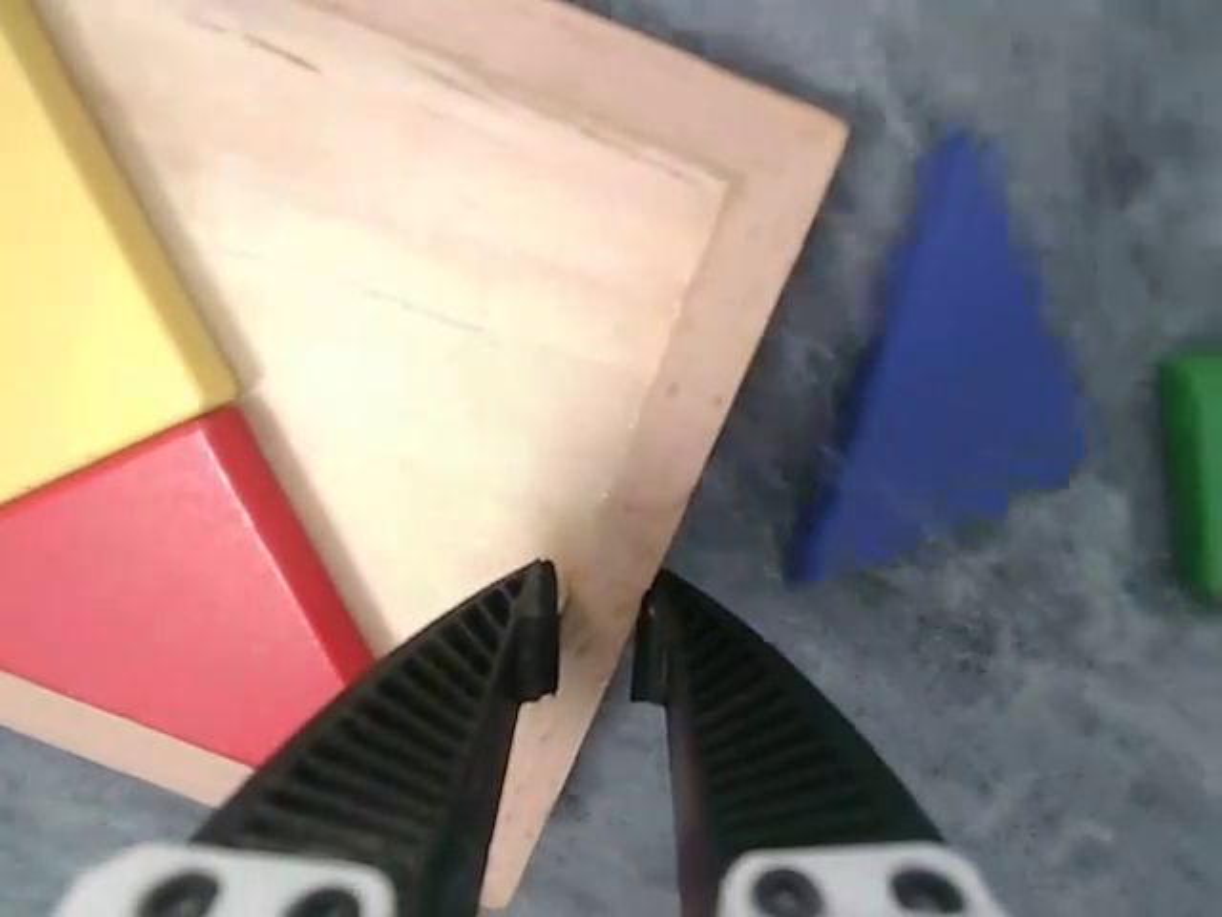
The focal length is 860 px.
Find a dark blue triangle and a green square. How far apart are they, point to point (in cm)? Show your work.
Dark blue triangle: pixel (961, 411), depth ≈ 13.1 cm
Green square: pixel (1190, 377), depth ≈ 13.2 cm
Offset across the image ≈ 3.6 cm
Depth offset = 13.2 - 13.1 = 0.1 cm
Distance = √(offset across the image² + depth offset²) = √(3.6² + 0.1²) = 3.6 cm
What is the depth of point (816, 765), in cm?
9.0
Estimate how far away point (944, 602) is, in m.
0.147
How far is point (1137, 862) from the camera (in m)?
0.163
